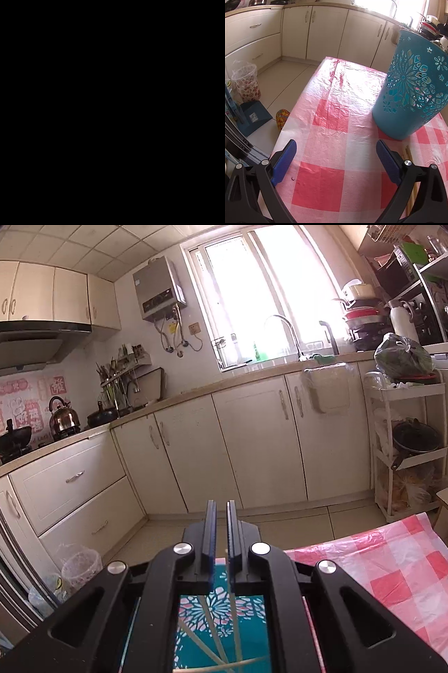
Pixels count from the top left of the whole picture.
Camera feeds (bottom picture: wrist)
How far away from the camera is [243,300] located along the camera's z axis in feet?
4.415

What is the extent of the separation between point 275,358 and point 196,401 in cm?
72.7

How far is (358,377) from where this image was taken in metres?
0.794

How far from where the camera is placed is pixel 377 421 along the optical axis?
2.442ft

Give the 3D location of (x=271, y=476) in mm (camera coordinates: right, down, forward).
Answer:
(244, 139, 1076)

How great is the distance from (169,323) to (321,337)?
1186 millimetres

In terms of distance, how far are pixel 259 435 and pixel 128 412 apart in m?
1.101

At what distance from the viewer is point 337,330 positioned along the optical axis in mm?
1209

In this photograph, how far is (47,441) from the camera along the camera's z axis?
3.959ft

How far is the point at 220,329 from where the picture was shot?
1.461 m

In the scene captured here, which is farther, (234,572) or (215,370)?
(215,370)

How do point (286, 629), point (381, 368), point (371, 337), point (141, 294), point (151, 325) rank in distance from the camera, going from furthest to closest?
point (151, 325), point (141, 294), point (371, 337), point (381, 368), point (286, 629)

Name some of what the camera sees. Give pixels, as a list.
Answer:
- white trolley [426, 457]

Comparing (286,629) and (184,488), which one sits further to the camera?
(184,488)

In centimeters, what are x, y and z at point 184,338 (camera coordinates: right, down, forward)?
(-31.4, -88.0, 149.3)

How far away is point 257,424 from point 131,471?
89.6cm

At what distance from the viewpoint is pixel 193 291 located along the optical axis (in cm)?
135.5

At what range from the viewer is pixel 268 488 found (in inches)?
43.54
